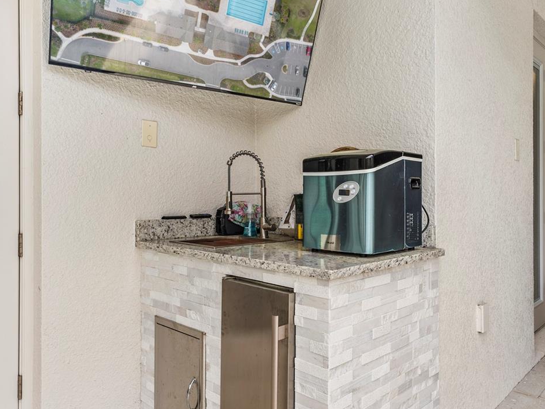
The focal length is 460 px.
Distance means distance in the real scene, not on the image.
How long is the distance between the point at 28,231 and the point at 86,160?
36 centimetres

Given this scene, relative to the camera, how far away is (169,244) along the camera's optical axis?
2017 mm

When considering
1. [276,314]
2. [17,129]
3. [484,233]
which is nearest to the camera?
[276,314]

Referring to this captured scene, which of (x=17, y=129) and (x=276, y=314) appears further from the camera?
(x=17, y=129)

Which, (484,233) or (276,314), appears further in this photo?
(484,233)

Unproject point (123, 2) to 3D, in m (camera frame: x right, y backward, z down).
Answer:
(-0.56, -1.72, -0.76)

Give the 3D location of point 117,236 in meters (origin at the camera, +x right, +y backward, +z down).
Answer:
(-0.68, -2.05, 0.14)

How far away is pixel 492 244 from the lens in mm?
2291

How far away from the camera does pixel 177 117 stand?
2243 mm

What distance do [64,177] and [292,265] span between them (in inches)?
41.0

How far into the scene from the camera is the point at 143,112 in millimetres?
2113

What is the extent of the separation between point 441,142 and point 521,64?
1.21 metres

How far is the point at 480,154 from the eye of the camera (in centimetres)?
217

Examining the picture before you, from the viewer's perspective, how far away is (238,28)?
78.7 inches

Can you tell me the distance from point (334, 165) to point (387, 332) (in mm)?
620

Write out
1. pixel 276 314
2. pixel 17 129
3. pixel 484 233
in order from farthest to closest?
pixel 484 233, pixel 17 129, pixel 276 314

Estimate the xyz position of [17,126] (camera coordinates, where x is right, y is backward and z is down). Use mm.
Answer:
(-1021, -1863, -317)

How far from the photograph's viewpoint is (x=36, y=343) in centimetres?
189

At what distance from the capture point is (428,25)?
182cm

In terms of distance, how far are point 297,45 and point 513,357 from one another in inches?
80.6

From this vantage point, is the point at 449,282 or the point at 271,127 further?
the point at 271,127

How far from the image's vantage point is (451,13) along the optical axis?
1.90 meters

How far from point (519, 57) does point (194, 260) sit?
2.19 metres
